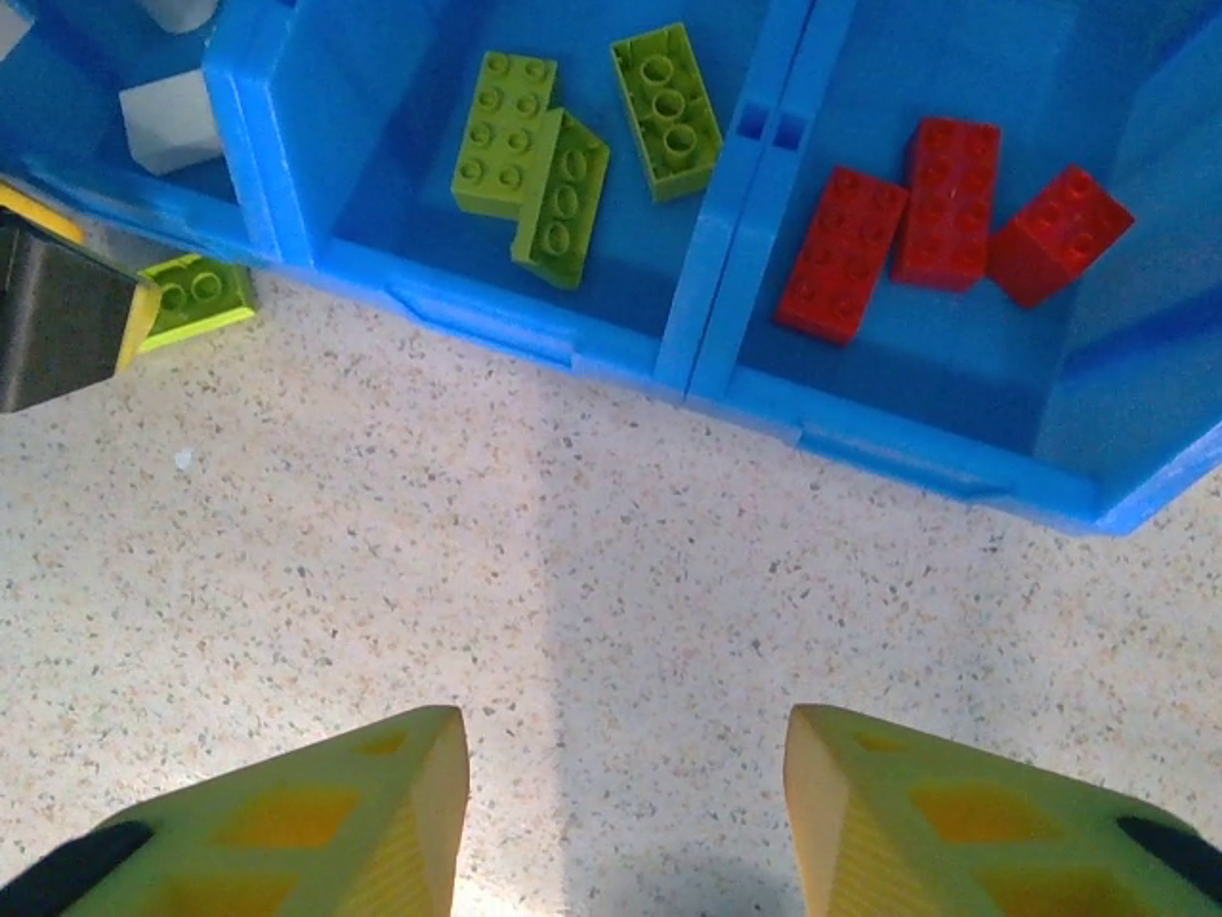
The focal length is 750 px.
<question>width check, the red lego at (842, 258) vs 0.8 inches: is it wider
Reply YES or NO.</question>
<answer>YES</answer>
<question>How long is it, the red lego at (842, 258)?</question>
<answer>2.6 inches</answer>
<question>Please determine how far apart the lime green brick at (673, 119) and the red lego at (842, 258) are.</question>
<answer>3.5 inches</answer>
